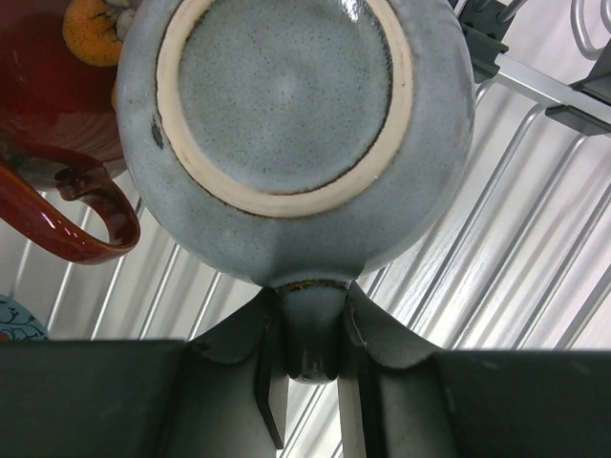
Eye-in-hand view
Measure how far the spot at (x=535, y=83) and the grey mug at (x=296, y=124) are from each other. I need it in centimeters. Round it. Number only.
10
How far is it from the spot at (x=169, y=207) over to the spot at (x=463, y=343) in centimeters? Round it. Number only.
20
How long would a straight line from the spot at (x=587, y=325) to the spot at (x=255, y=20) be in centimeters? Round it. Number only.
25
